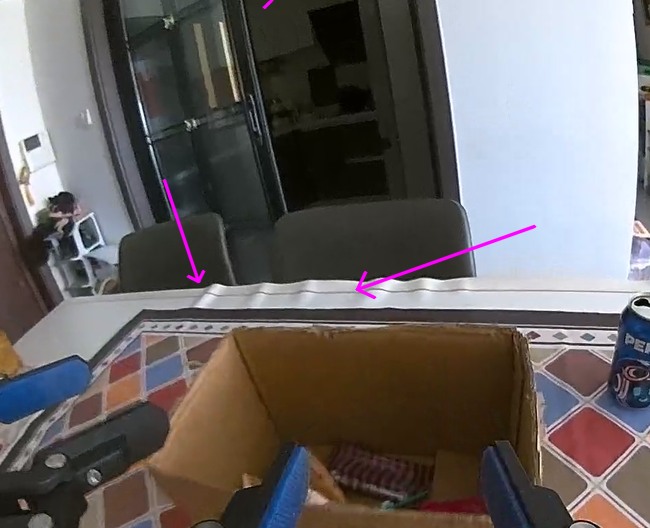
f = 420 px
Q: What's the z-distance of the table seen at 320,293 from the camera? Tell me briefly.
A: Maybe 70.2 cm.
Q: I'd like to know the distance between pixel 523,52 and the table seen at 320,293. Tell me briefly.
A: About 97.0 cm, straight-line.
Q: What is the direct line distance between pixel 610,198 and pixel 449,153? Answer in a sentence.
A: I'd say 54.9 cm.
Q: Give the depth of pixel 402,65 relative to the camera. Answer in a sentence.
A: That's 137.9 cm.
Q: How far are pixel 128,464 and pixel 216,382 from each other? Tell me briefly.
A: About 20.0 cm, straight-line.
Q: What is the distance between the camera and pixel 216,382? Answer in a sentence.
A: The camera is 31.4 cm from pixel 216,382.
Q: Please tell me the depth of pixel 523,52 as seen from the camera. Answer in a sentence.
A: I'd say 104.9 cm.
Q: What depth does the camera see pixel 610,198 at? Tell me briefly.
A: Around 112.3 cm.
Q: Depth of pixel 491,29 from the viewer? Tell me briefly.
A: Around 105.4 cm.
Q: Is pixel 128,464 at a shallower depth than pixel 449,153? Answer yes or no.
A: Yes
